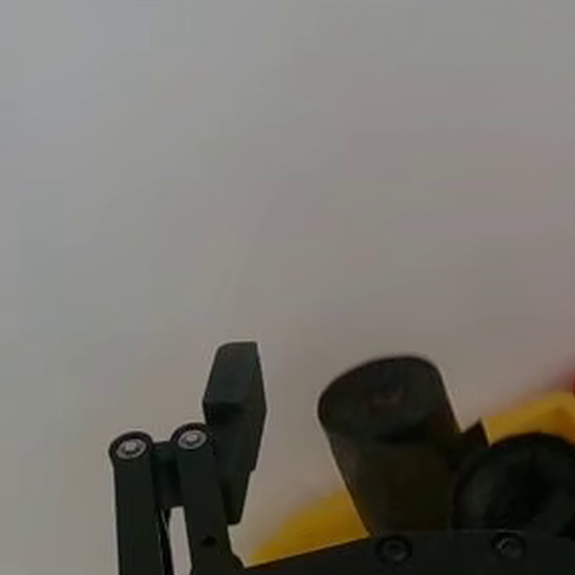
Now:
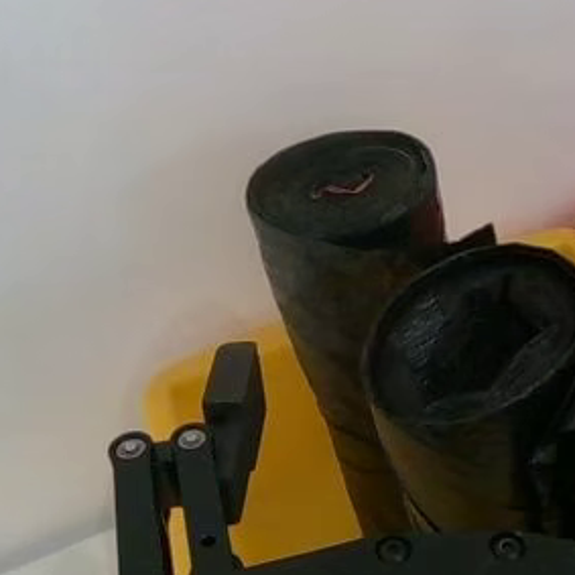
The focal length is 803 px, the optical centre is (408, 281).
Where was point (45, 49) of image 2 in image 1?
[169, 319]
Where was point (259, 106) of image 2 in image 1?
[315, 336]
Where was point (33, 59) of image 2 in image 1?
[161, 327]
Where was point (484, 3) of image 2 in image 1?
[470, 240]
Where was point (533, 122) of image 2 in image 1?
[519, 317]
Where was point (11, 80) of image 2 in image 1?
[146, 343]
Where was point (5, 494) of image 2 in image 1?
out of view
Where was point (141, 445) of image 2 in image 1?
on the gripper
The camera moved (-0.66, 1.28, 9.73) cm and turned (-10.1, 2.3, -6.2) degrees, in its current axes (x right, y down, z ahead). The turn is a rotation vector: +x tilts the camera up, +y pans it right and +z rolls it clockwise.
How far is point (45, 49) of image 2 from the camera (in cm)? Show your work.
Same point in image 1: (169, 319)
Lens distortion: small
Corrected for the turn = (169, 319) rotated by (10.1, -2.3, 6.2) degrees = (136, 148)
Disparity in y = 148 - 49 = 99 px
Pixels from centre = 148 - 281 = -133 px
Depth = (focal length * move down - pixels from centre * move ahead) / disparity = (803 * 1.28 - (-133) * 9.73) / 99 = (1027.84 - (-1294.09)) / 99 = 2321.93 / 99 = 23.5 cm
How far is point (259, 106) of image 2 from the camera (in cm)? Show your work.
Same point in image 1: (315, 336)
Lens distortion: small
Corrected for the turn = (315, 336) rotated by (10.1, -2.3, 6.2) degrees = (284, 182)
Disparity in y = 182 - 106 = 76 px
Pixels from centre = 182 - 281 = -99 px
Depth = (focal length * move down - pixels from centre * move ahead) / disparity = (803 * 1.28 - (-99) * 9.73) / 76 = (1027.84 - (-963.27)) / 76 = 1991.11 / 76 = 26.2 cm
